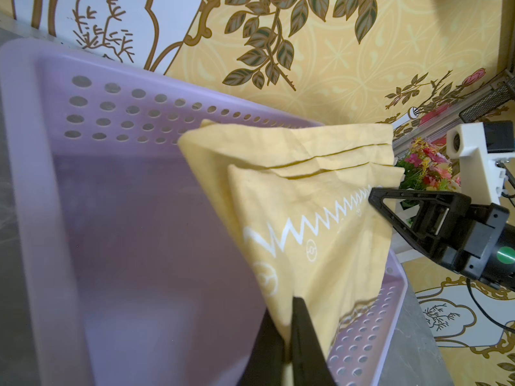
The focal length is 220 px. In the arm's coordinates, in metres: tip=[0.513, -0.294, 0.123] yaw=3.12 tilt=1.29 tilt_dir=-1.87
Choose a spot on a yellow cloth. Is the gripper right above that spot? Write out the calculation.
Yellow cloth: pixel (286, 182)
Spot straight below the gripper: (174, 339)
Error right in the image ≈ 0.002 m
Error up in the image ≈ 0.070 m
Image right, in the arm's axes = (cos(yaw), sin(yaw)) = (cos(3.12), sin(3.12)) = (-1.000, 0.022)
Image up, in the arm's axes = (-sin(yaw), cos(yaw)) = (-0.022, -1.000)
Move = error right × image right + error up × image up = 0.002 × (-1.000, 0.022) + 0.070 × (-0.022, -1.000) = (-0.004, -0.070) m
Goal = tip + move = (0.513, -0.294) + (-0.004, -0.070) = (0.509, -0.364) m
Length of the move = √((-0.004)² + (-0.070)²) = 0.070 m
Lined up (within 0.02 m)? 0.070 ≥ 0.02, so no
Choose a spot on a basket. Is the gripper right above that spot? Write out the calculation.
Basket: pixel (146, 302)
Spot straight below the gripper: (174, 339)
Error right in the image ≈ -0.027 m
Error up in the image ≈ 0.019 m
Image right, in the arm's axes = (cos(yaw), sin(yaw)) = (cos(3.12), sin(3.12)) = (-1.000, 0.022)
Image up, in the arm's axes = (-sin(yaw), cos(yaw)) = (-0.022, -1.000)
Move = error right × image right + error up × image up = -0.027 × (-1.000, 0.022) + 0.019 × (-0.022, -1.000) = (0.027, -0.020) m
Goal = tip + move = (0.513, -0.294) + (0.027, -0.020) = (0.540, -0.314) m
Length of the move = √(0.027² + (-0.020)²) = 0.034 m
Lined up (within 0.02 m)? 0.034 ≥ 0.02, so no
